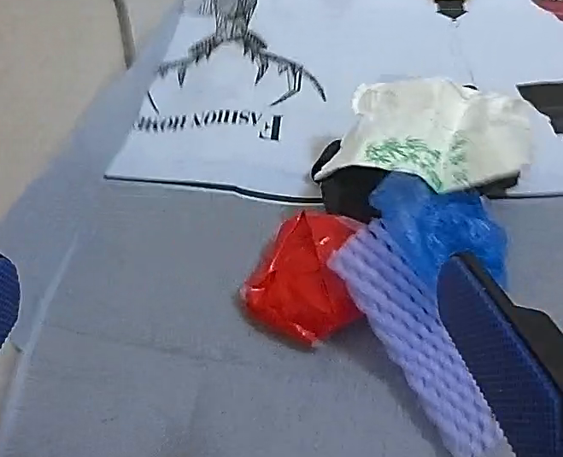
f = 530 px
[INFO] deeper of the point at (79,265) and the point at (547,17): point at (547,17)
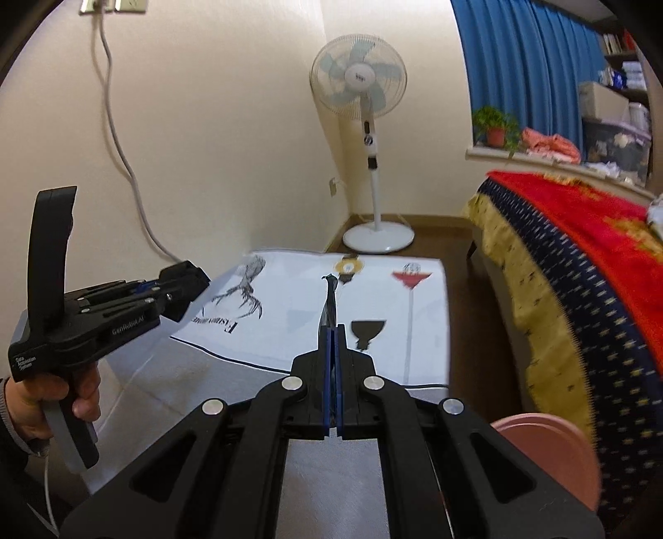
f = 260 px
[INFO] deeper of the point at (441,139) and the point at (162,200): point at (441,139)
